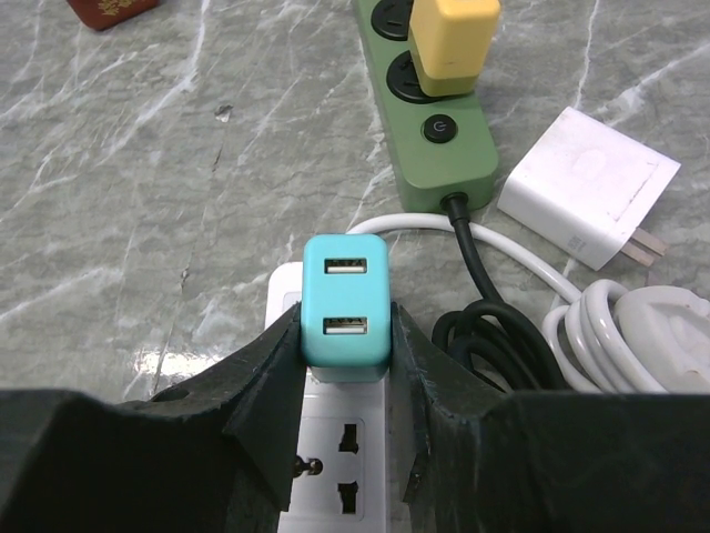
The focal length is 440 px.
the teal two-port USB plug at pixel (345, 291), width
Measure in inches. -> 1.0 in
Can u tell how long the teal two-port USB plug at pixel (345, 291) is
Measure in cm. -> 4.1 cm
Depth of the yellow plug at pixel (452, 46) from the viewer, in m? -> 0.185 m
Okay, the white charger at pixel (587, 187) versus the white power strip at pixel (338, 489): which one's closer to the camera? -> The white power strip
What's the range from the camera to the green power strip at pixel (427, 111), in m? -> 0.215 m
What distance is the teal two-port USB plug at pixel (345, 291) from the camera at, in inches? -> 5.1 in
